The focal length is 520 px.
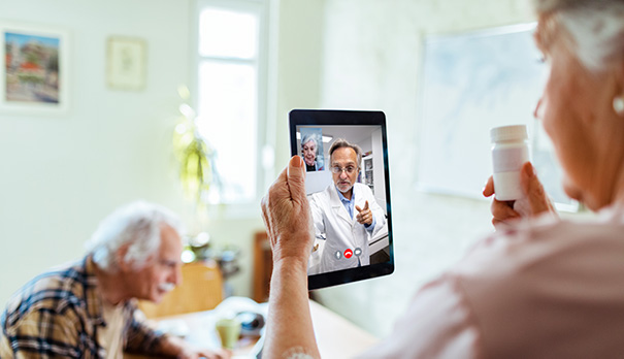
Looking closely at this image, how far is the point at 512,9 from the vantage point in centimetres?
248

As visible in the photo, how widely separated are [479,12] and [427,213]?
3.68 ft

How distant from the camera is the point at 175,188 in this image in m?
3.63

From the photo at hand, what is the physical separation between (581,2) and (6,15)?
136 inches

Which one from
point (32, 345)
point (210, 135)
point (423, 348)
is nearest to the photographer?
point (423, 348)

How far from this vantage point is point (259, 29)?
12.7 ft

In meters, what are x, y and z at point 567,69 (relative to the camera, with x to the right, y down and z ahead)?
(0.24, -0.10, 0.50)

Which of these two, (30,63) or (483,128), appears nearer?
(483,128)

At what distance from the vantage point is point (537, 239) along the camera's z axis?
436mm

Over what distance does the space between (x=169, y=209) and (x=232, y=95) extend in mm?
949

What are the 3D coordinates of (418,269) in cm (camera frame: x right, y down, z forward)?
(63, 53, 309)

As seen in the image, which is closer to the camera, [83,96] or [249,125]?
[83,96]

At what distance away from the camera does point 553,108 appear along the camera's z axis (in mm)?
520

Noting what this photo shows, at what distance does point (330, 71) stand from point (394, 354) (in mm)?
3589

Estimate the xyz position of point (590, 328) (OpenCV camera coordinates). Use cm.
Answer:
(22, 12, 42)

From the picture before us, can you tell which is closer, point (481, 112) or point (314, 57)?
point (481, 112)

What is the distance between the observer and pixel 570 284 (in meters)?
0.41

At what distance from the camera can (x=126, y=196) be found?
11.5 feet

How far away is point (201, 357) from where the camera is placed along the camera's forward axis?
1.88 metres

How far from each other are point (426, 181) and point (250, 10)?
1868mm

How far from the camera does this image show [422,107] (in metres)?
3.01

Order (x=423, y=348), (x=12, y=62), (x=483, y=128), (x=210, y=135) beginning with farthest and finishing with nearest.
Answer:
(x=210, y=135), (x=12, y=62), (x=483, y=128), (x=423, y=348)

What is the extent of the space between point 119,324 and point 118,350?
0.29 ft
